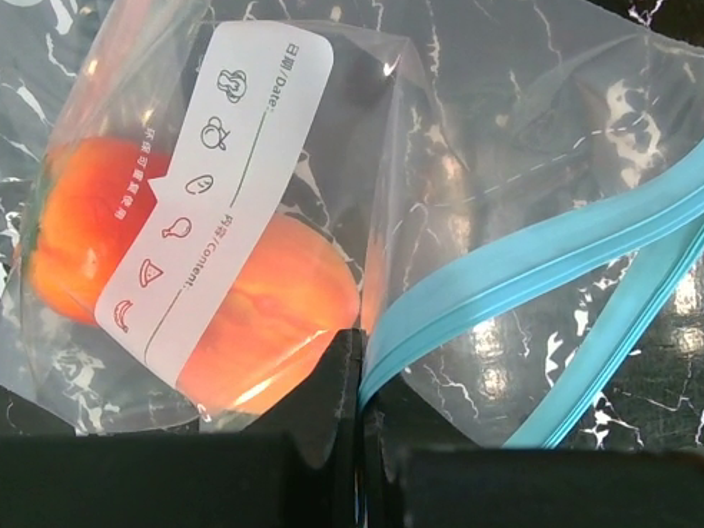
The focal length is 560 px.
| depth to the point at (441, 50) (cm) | 25.6 |
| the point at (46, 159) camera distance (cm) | 26.2 |
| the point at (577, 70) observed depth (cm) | 25.7 |
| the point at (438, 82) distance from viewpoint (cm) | 26.0 |
